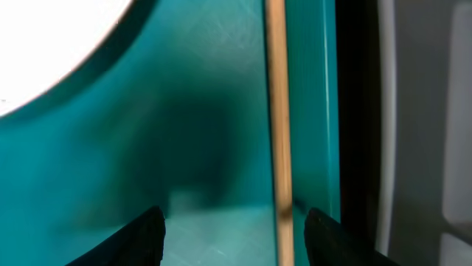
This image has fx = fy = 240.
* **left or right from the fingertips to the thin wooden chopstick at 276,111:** Right.
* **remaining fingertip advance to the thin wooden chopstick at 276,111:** 0.9 inches.
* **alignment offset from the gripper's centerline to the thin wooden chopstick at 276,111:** 0.7 inches right / 1.5 inches up.
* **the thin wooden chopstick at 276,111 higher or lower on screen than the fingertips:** Higher.
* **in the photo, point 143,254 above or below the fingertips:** Below.
